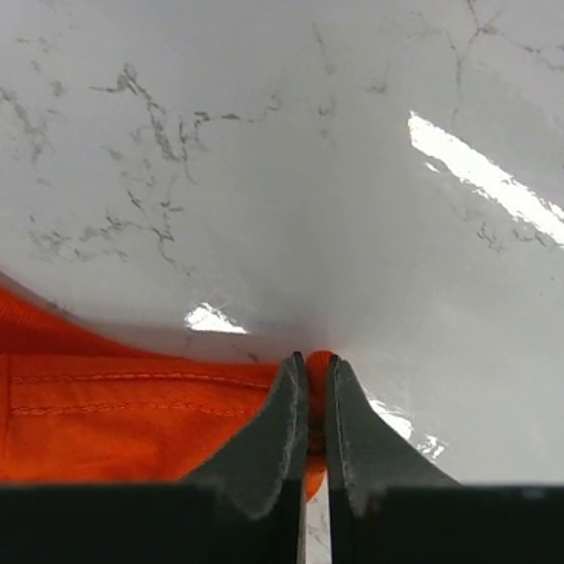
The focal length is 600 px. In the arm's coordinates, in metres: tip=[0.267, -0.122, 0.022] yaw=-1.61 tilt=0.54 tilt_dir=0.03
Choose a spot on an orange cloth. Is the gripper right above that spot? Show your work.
Orange cloth: at (60, 404)
Going straight down, the gripper lands at: (321, 352)
Offset right in the picture ≈ -0.069 m
Offset up in the picture ≈ -0.012 m
Picture right, in the arm's axes = (cos(yaw), sin(yaw)) = (cos(-1.61), sin(-1.61)) = (-0.039, -0.999)
Picture up, in the arm's axes = (-sin(yaw), cos(yaw)) = (0.999, -0.039)
Move = offset right · picture right + offset up · picture up = -0.069 · (-0.039, -0.999) + (-0.012) · (0.999, -0.039) = (-0.009, 0.069) m
Target = tip + move = (0.267, -0.122) + (-0.009, 0.069) = (0.258, -0.053) m
Length of the move = √((-0.009)² + 0.069²) = 0.070 m
Lined up (within 0.02 m)? 0.070 ≥ 0.02, so no
